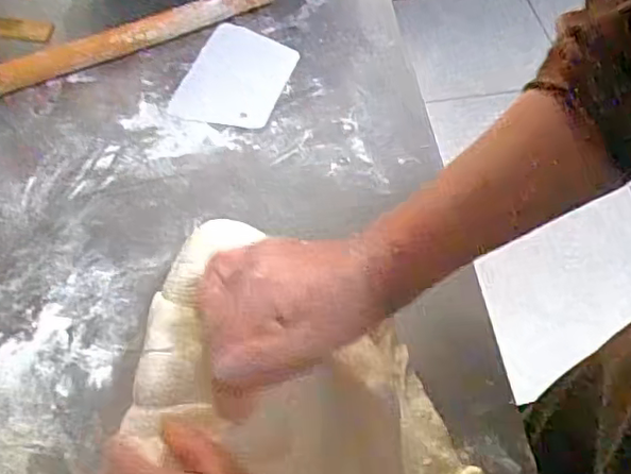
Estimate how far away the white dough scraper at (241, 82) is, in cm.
62.9
